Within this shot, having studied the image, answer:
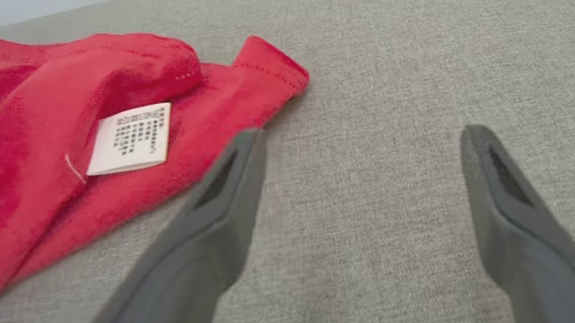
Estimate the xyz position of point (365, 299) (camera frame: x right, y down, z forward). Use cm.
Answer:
(2.5, 4.3, 15.4)

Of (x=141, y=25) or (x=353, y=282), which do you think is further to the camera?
(x=141, y=25)

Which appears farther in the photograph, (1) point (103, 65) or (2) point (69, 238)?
(1) point (103, 65)

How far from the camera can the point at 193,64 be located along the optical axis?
0.228 meters

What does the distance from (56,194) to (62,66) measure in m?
0.062

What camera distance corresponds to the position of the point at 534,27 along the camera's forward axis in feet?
0.741

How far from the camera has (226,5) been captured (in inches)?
13.32

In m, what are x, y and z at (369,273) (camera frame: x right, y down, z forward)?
(0.027, 0.036, 0.159)

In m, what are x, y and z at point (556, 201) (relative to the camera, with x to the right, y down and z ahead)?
(0.092, 0.014, 0.156)

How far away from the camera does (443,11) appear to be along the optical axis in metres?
0.258

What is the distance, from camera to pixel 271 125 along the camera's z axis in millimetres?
224

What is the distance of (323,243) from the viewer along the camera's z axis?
173mm

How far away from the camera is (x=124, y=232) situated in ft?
0.666

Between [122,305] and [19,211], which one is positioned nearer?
[122,305]

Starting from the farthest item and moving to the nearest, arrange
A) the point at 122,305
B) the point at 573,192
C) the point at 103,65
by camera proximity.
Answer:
the point at 103,65
the point at 573,192
the point at 122,305

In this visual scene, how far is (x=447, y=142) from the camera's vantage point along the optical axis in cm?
18.8

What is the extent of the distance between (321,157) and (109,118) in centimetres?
8.8

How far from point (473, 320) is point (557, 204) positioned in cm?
5.2

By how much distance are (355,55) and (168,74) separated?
0.295 ft

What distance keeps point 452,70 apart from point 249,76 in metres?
0.093

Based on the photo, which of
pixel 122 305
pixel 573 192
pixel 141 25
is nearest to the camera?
pixel 122 305

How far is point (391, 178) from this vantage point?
7.20 inches

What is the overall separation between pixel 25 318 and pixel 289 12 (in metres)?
0.206
